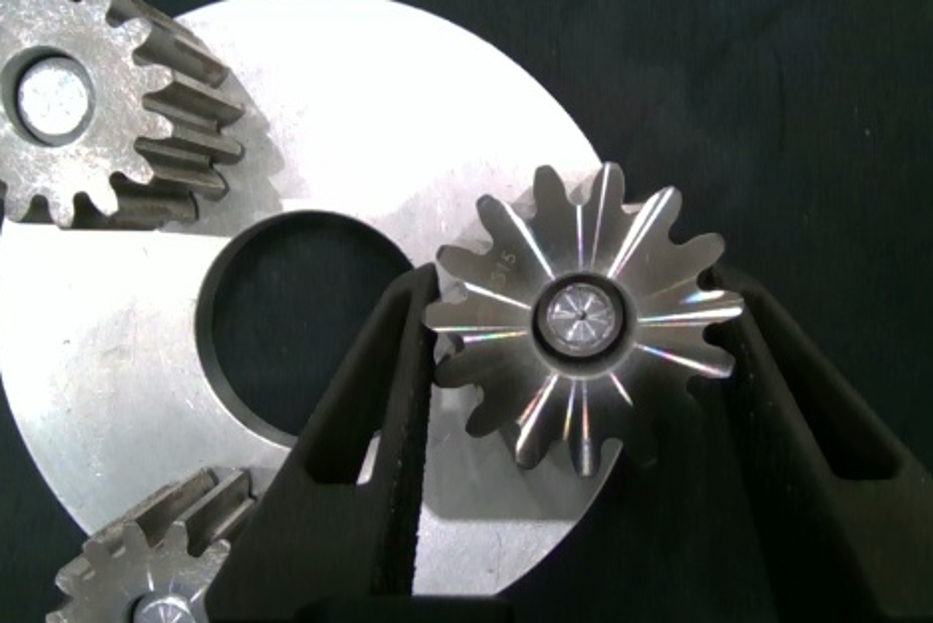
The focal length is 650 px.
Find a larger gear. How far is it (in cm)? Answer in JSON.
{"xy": [78, 88], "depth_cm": 10.5}
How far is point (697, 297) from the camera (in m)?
0.10
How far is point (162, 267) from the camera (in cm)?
13.4
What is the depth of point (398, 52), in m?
0.13
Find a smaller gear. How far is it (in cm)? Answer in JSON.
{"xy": [136, 580], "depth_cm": 11.6}
